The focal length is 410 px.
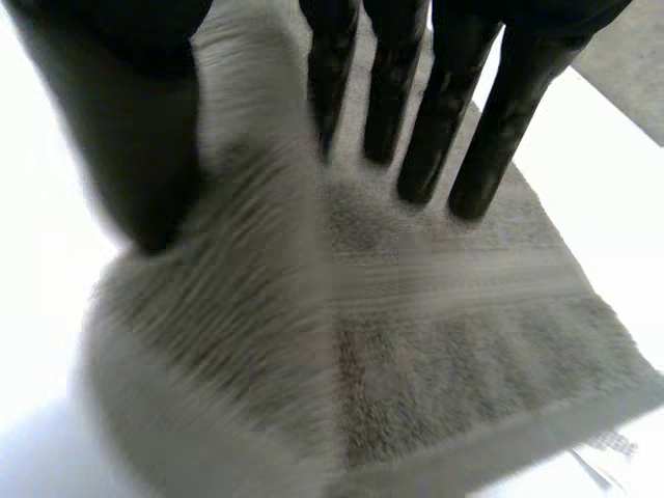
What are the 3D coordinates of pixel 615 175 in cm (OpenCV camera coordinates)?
(31.5, -7.6, 44.3)

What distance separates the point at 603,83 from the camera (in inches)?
21.49

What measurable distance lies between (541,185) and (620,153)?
0.175 meters

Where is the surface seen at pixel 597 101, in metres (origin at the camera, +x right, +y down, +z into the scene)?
(0.350, -0.189, 0.528)

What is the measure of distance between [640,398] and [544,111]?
0.346 m

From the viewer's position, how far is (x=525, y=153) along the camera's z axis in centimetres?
40.3

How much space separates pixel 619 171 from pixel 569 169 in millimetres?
85

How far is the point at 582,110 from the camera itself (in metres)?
0.498

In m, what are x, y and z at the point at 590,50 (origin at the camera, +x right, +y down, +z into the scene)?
(0.354, -0.264, 0.546)

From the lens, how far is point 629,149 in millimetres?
485

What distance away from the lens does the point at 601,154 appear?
0.456m

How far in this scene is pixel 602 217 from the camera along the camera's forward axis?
0.395 m

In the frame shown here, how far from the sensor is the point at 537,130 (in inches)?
17.13

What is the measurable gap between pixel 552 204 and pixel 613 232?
0.074 metres

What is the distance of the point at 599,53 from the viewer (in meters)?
0.541

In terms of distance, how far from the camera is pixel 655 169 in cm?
47.9
